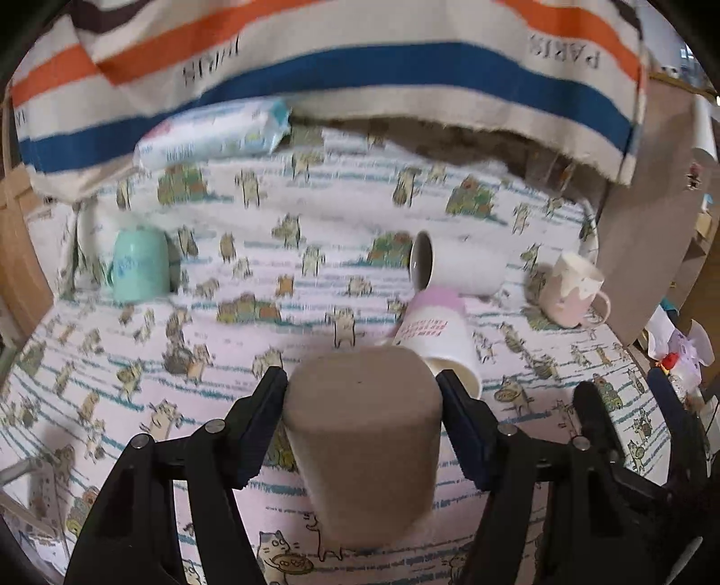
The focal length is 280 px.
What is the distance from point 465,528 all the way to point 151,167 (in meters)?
0.51

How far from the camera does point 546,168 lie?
32.8 cm

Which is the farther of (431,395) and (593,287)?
(593,287)

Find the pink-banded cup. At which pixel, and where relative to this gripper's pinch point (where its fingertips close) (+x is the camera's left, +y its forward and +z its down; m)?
[434,338], offset (-0.055, 0.062, -0.008)

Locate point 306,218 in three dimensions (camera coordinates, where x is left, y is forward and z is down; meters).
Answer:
(0.070, 0.352, -0.109)

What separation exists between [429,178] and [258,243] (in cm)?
24.8

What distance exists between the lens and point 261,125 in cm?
26.0

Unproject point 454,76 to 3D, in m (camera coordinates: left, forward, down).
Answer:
(-0.109, 0.225, -0.256)

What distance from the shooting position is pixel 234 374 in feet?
0.78

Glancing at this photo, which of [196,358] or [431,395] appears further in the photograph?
[196,358]

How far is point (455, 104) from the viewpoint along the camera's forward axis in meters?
0.25

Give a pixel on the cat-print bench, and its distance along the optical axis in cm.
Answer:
[315,215], 34.8 cm

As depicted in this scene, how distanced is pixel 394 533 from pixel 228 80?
0.52 m

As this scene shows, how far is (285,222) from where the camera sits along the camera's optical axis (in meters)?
0.35

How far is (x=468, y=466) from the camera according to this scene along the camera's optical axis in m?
0.07

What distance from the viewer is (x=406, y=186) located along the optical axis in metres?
0.33

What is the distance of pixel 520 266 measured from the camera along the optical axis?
1.390ft

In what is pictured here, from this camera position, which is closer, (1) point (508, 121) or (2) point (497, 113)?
(2) point (497, 113)

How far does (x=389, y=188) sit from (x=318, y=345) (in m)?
0.21

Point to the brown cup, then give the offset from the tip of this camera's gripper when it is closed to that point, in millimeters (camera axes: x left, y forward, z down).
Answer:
[363, 432], offset (-2, -45, 9)
